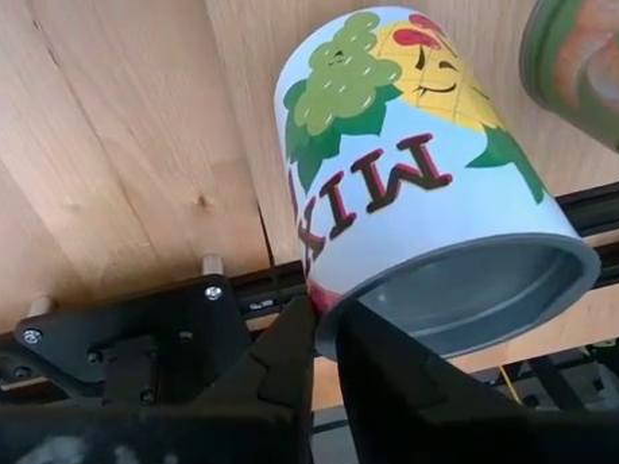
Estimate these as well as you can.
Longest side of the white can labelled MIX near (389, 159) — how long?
around 4.2 inches
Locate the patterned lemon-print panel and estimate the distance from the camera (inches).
patterned lemon-print panel not visible
